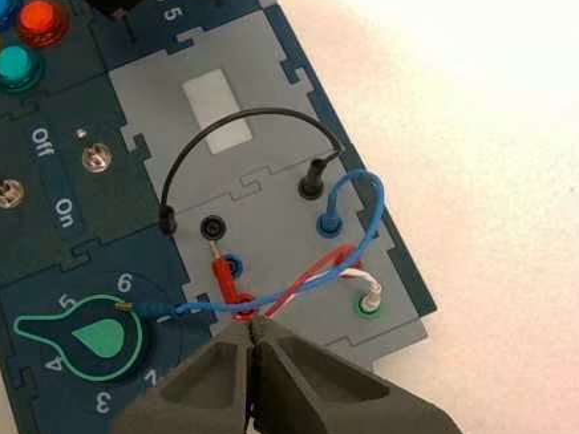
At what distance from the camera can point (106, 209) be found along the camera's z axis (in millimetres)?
299

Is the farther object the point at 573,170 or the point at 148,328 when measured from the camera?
the point at 573,170

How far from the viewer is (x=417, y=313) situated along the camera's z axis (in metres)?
0.287

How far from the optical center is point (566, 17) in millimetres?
437

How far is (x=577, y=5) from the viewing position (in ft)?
1.442

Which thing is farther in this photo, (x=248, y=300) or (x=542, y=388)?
(x=542, y=388)

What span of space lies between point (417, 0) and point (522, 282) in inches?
8.61

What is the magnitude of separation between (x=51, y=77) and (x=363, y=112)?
21.2cm

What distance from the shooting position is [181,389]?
0.090m

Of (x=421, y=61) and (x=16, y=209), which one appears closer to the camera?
(x=16, y=209)

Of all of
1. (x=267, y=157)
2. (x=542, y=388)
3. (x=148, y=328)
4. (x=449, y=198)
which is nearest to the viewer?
(x=148, y=328)

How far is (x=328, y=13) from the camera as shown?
436mm

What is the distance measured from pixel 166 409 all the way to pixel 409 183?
0.334m

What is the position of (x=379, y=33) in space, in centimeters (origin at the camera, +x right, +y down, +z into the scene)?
(6.4, -13.5, 43.1)

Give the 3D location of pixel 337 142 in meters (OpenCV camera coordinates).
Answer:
(0.025, -0.040, 0.309)

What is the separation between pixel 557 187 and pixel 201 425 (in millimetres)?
374

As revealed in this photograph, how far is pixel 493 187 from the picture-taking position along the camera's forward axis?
0.398 metres

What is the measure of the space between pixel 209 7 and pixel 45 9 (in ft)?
0.319

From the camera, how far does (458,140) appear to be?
1.337 ft

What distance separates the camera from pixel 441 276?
0.379m

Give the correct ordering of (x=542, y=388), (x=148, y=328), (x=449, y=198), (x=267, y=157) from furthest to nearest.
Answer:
1. (x=449, y=198)
2. (x=542, y=388)
3. (x=267, y=157)
4. (x=148, y=328)

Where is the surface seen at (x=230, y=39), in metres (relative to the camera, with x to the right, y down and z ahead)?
(-0.035, -0.103, 0.330)
